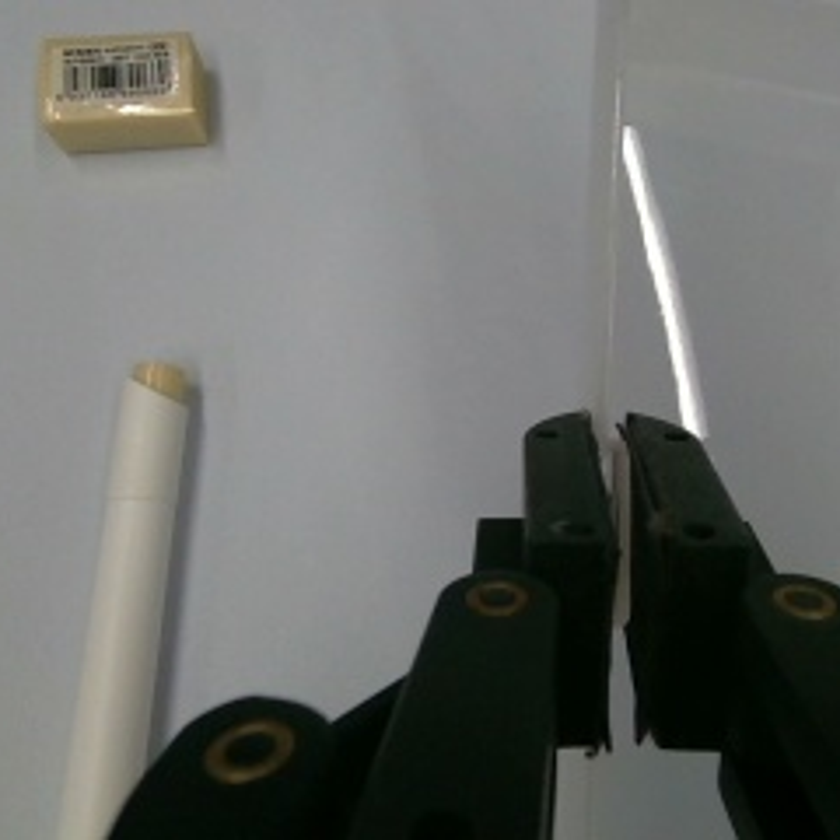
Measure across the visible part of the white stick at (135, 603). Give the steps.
Real size ≈ 1.3 cm
Edge pixels: (94, 597), (166, 608)
Size in pixels = √((166 - 94)² + (608 - 597)²) = 73 px
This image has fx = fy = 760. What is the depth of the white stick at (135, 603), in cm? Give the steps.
Distance from the camera = focal length · real size / size in pixels = 760 · 1.3 / 73 = 13.5 cm
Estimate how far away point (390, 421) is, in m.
0.17
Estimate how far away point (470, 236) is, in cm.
18.0
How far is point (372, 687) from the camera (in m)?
0.15
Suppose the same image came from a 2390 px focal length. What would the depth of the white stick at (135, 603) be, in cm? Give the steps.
Distance from the camera = focal length · real size / size in pixels = 2390 · 1.3 / 73 = 42.6 cm
